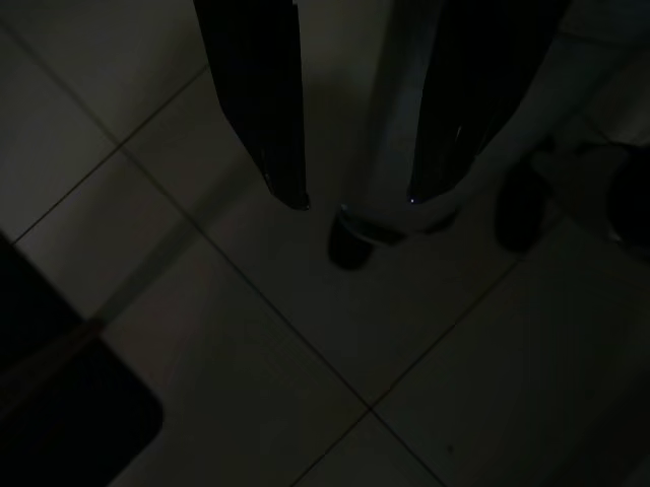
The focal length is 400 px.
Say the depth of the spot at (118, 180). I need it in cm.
The depth of the spot at (118, 180) is 68.9 centimeters.
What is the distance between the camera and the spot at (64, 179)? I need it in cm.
Measured from the camera, the spot at (64, 179) is 69.6 centimeters away.
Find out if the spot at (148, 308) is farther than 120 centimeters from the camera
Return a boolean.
false
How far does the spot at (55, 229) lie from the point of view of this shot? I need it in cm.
The spot at (55, 229) has a depth from the camera of 69.1 centimeters.
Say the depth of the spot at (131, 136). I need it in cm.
The spot at (131, 136) lies at roughly 69.3 centimeters from the camera.
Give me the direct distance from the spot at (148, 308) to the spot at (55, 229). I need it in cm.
Taking depth into account, the spot at (148, 308) and the spot at (55, 229) are 21.8 centimeters apart.
